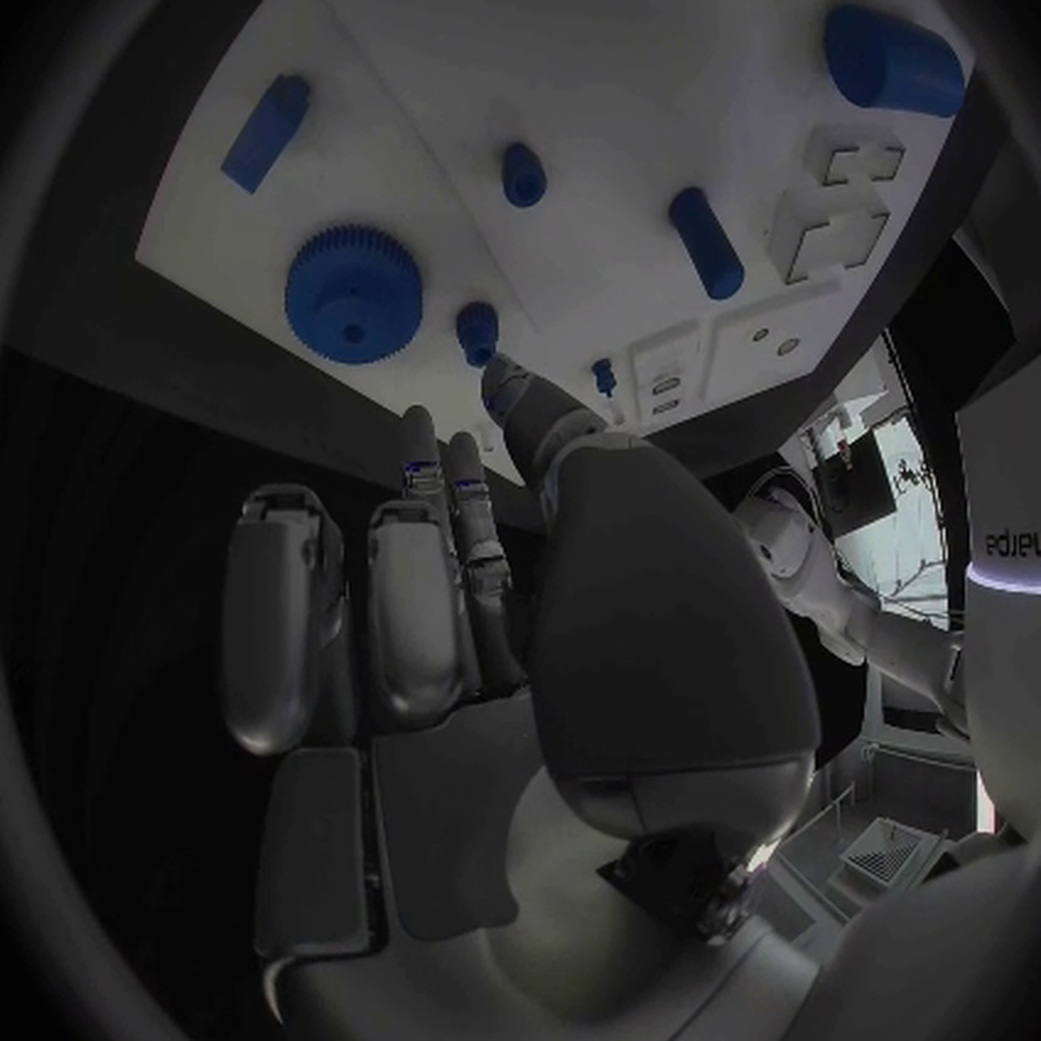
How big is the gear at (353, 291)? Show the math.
Actual size ≈ 5.1 cm
Edges: (353, 227), (353, 364)
Size in pixels = 364 - 227 = 137 px
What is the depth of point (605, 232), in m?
0.121
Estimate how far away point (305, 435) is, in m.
0.225
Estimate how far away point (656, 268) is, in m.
0.141
